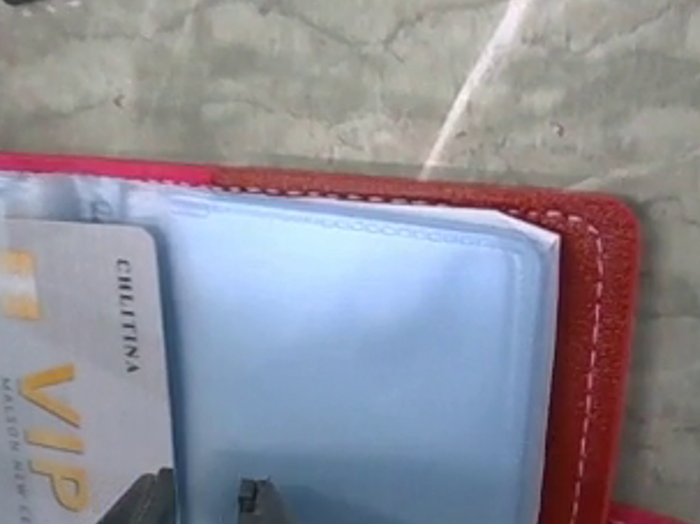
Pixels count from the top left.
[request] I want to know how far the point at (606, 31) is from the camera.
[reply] About 0.123 metres from the camera.
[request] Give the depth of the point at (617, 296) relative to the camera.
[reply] Around 0.127 metres.
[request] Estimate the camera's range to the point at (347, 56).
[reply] About 0.137 metres from the camera.
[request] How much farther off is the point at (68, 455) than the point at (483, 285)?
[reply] 0.033 metres more distance.
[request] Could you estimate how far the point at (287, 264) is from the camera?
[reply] Roughly 0.138 metres from the viewpoint.
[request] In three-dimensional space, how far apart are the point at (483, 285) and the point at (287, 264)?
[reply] Around 0.027 metres.
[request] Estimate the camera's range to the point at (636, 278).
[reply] Estimated at 0.126 metres.
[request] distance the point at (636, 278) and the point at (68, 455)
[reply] The distance is about 0.093 metres.
